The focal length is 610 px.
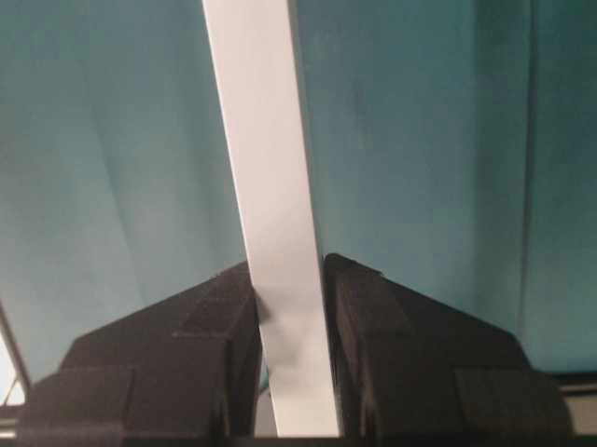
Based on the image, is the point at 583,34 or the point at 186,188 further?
the point at 186,188

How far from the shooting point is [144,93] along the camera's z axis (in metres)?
0.47

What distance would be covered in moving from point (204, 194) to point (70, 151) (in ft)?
0.37

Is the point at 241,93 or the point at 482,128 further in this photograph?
the point at 482,128

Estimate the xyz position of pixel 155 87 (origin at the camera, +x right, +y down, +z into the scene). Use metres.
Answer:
(-0.107, -0.111, 0.463)

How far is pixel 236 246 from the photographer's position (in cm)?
51.3

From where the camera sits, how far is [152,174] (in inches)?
19.37

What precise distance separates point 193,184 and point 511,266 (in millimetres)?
269

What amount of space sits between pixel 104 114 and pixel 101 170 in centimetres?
4.7

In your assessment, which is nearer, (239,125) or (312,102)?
(239,125)

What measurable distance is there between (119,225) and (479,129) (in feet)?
0.99

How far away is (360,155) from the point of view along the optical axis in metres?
0.47

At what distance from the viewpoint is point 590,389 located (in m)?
0.53

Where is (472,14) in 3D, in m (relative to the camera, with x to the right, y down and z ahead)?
(0.124, -0.153, 0.424)

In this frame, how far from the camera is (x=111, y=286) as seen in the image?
538 mm

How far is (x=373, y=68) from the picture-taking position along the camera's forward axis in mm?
445

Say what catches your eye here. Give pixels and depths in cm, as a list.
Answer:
- board (262, 140): 11.3 cm

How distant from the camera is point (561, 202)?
0.47 m
